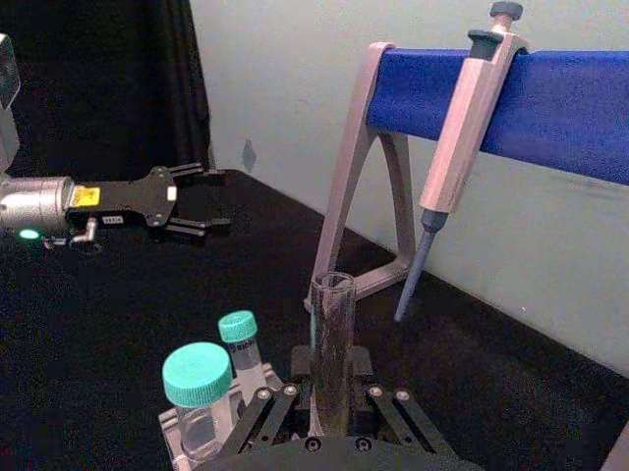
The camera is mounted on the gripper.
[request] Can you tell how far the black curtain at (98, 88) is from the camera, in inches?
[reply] 33.6 in
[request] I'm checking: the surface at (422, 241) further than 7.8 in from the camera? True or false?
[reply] True
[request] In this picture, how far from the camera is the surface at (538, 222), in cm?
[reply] 38.0 cm
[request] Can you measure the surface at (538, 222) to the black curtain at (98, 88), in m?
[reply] 0.899 m
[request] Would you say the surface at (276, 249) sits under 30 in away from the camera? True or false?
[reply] True
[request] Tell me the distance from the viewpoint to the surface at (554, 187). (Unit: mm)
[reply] 360 mm
